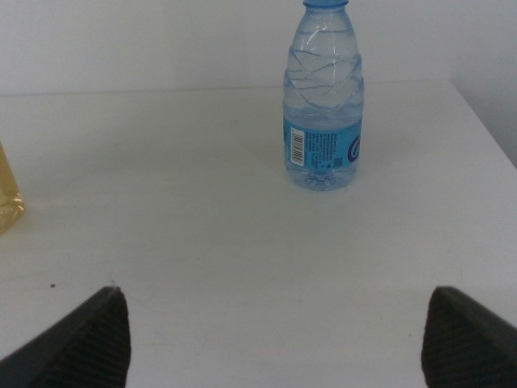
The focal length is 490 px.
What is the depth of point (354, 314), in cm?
31.4
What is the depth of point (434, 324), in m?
0.112
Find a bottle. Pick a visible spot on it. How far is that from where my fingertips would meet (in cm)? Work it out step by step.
Where the fingertips would meet: pixel (278, 323), depth ~ 11.9 cm
Bottle: pixel (323, 80), depth ~ 36.3 cm
Forward = object depth - fingertip depth = 36.3 - 11.9 = 24.4 cm
Right of the fingertips ~ 4.7 cm
Down from the fingertips ~ -11.6 cm
Straight-line distance = sqrt(forward**2 + right**2 + down**2) = sqrt(24.4**2 + 4.7**2 + (-11.6)**2) = 27.4 cm
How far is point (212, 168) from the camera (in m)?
0.466
